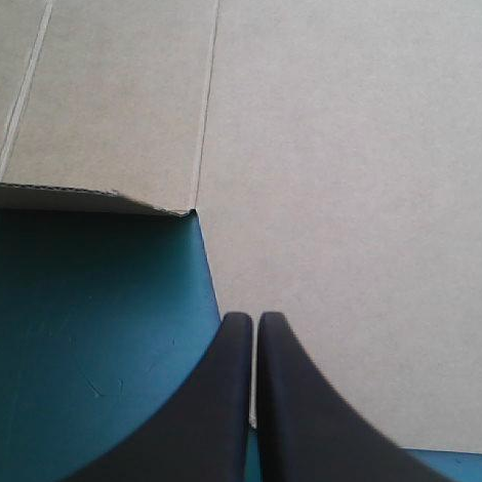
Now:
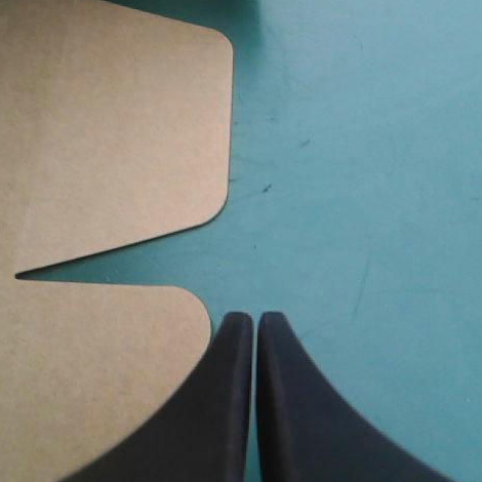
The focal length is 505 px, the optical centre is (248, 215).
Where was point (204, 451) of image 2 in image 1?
on the gripper
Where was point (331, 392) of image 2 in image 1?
on the gripper
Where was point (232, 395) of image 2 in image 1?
on the gripper
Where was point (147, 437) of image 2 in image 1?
on the gripper
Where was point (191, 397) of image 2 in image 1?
on the gripper
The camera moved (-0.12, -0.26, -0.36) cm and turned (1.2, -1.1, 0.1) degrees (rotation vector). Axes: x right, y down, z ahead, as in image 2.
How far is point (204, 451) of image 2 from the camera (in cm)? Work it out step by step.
In image 1: it moves with the camera, so can't triangulate
Depth by eye ≈ 6.6 cm
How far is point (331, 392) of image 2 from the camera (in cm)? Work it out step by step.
In image 1: it moves with the camera, so can't triangulate
Depth by eye ≈ 8.5 cm
